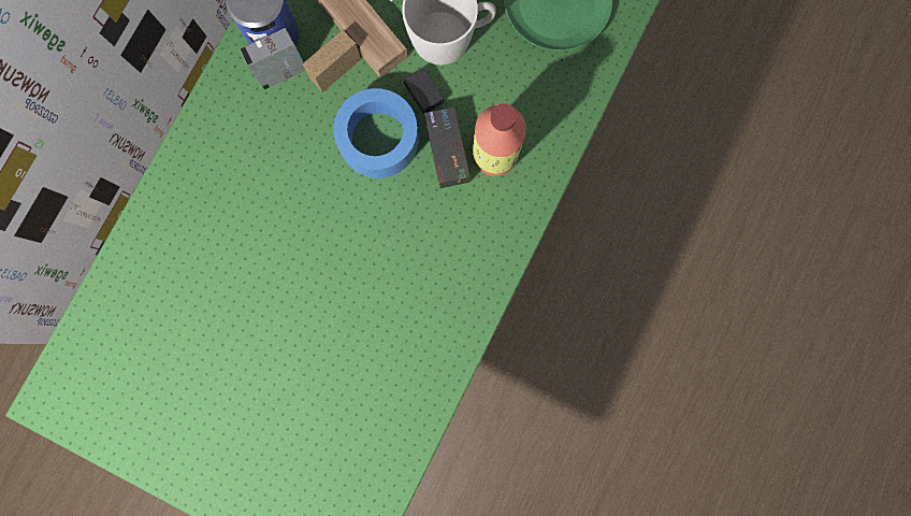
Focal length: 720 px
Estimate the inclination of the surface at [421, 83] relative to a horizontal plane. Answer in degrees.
about 0 degrees
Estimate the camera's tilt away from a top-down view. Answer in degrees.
about 7 degrees
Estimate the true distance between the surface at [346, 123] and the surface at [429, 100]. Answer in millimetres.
about 122 mm
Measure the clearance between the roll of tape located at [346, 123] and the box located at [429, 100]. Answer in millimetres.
about 16 mm
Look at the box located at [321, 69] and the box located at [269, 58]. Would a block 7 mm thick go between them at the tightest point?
yes
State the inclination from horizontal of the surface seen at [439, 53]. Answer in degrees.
about 85 degrees
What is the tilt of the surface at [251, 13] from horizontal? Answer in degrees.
about 0 degrees
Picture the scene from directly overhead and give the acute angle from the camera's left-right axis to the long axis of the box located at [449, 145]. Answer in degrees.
about 78 degrees
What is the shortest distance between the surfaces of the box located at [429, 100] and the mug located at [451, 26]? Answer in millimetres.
about 12 mm
